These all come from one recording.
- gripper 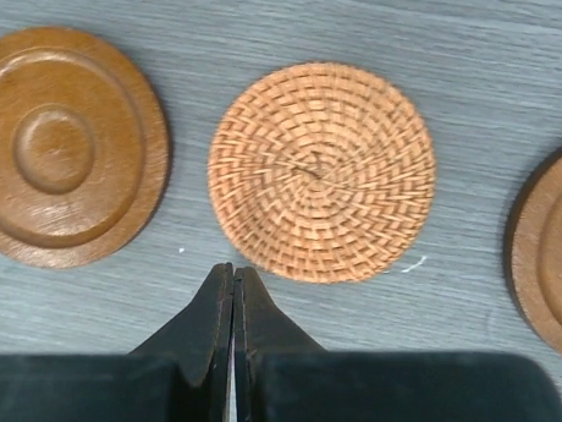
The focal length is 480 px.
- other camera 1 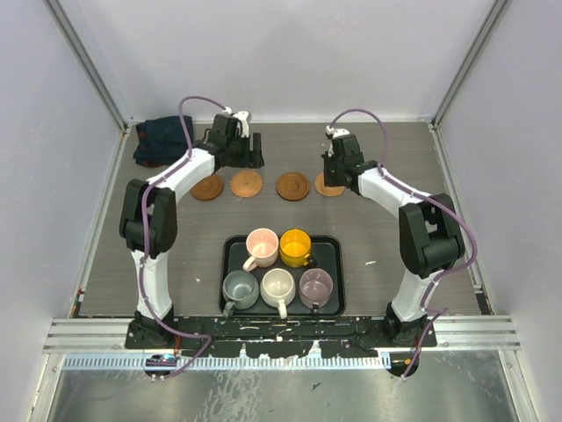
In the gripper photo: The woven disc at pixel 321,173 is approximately 0.10 meters in width.
